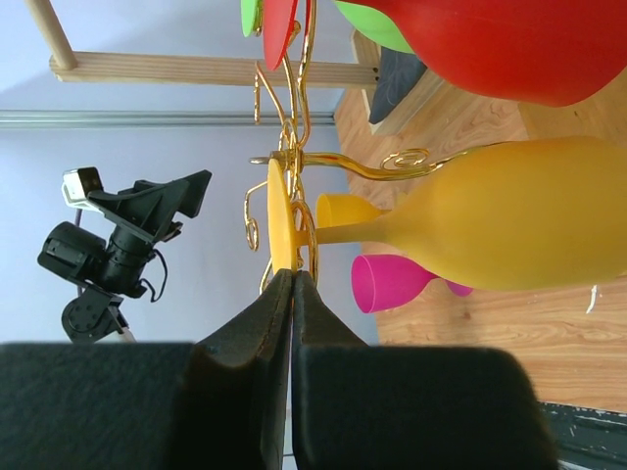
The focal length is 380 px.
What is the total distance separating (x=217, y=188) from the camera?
38.69 inches

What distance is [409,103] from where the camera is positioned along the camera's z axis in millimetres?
624

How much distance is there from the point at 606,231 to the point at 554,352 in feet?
1.133

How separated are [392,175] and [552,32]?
0.146m

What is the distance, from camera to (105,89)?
0.872m

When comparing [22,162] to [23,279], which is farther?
[22,162]

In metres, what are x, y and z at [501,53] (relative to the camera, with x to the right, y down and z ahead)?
(0.090, -0.085, 0.179)

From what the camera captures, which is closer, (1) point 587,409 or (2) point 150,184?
(1) point 587,409

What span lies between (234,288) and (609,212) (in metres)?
0.828

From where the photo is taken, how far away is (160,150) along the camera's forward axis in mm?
975

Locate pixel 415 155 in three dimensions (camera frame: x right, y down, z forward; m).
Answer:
(0.081, -0.059, 0.292)

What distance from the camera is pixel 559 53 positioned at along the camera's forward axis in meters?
0.179

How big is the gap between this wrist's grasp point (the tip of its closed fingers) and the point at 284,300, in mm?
34

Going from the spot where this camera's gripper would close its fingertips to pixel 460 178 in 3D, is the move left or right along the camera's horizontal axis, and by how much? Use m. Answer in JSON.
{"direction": "right", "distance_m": 0.074}

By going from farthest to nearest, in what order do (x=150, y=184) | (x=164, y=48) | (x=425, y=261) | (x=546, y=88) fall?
1. (x=164, y=48)
2. (x=150, y=184)
3. (x=546, y=88)
4. (x=425, y=261)

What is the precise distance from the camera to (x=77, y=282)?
509 millimetres

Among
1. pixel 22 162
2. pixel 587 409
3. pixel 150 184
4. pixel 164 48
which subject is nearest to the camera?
pixel 587 409

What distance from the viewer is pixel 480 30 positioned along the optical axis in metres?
0.171

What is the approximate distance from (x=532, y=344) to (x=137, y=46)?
34.19 inches

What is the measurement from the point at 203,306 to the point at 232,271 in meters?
0.107

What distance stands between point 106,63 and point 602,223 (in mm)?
680

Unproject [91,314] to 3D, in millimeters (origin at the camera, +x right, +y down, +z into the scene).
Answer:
(-289, 109, 499)

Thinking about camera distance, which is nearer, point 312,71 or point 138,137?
point 312,71

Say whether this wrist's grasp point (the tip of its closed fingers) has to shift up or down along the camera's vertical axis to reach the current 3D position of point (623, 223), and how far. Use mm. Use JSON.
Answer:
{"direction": "up", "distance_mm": 23}

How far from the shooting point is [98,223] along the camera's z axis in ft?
2.884

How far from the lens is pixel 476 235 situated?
0.163m

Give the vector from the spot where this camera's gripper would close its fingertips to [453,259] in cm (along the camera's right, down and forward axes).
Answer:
(6.9, -0.7, 1.9)
